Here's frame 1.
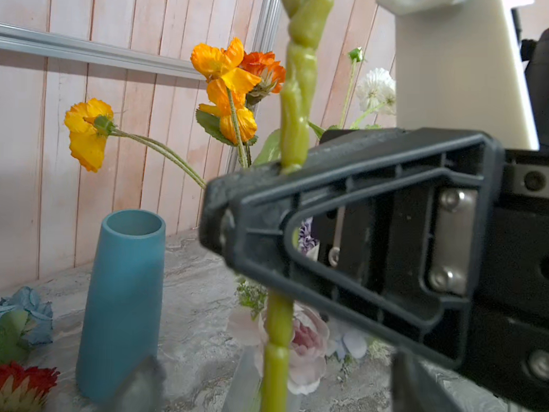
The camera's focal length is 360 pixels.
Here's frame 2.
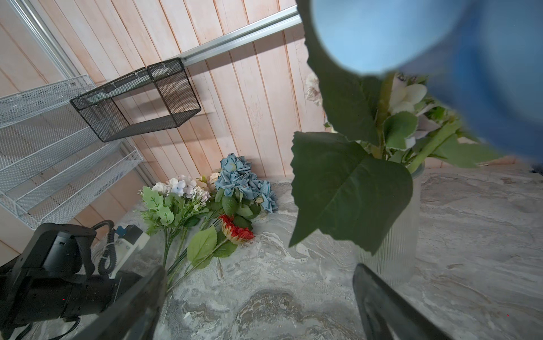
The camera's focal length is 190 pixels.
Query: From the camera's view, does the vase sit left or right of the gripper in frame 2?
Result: right
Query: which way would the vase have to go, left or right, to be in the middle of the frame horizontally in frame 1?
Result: right
